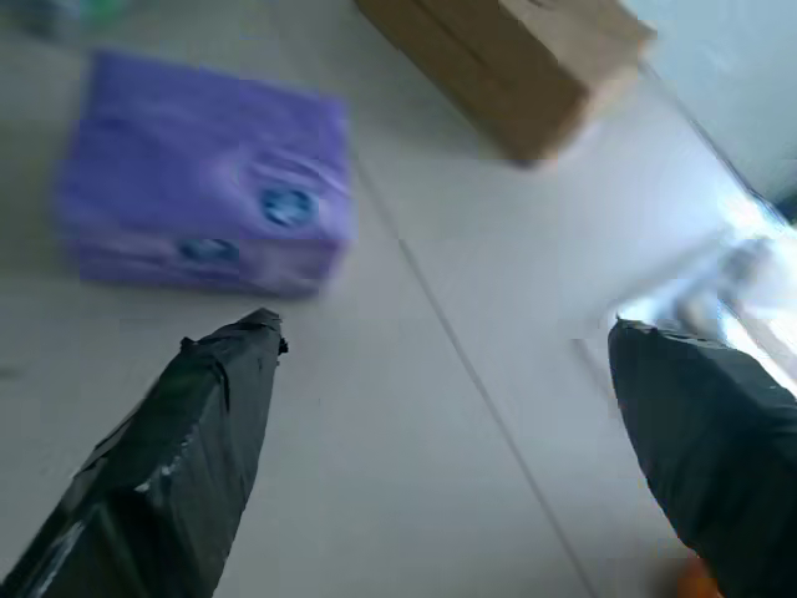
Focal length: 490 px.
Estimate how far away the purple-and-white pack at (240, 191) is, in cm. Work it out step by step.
Actual size ≈ 12.4 cm
Edge pixels: (68, 159), (353, 213)
Apparent size = √((353 - 68)² + (213 - 159)²) = 290 px
Depth = focal length · actual size / apparent size = 490 · 12.4 / 290 = 21.0 cm
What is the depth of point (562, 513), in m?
0.282
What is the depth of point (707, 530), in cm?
6.9
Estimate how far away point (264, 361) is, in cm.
8.8
